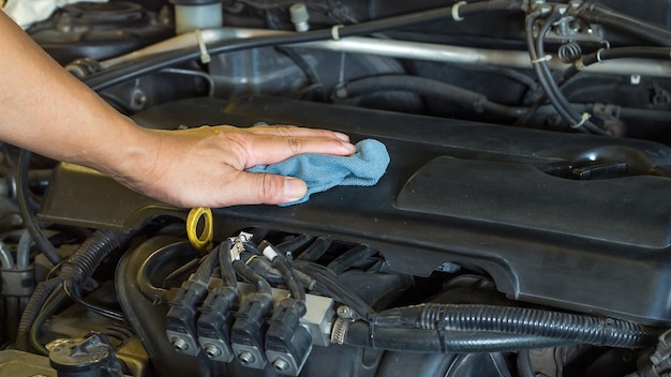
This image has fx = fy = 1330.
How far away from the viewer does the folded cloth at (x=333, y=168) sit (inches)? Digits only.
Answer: 38.8
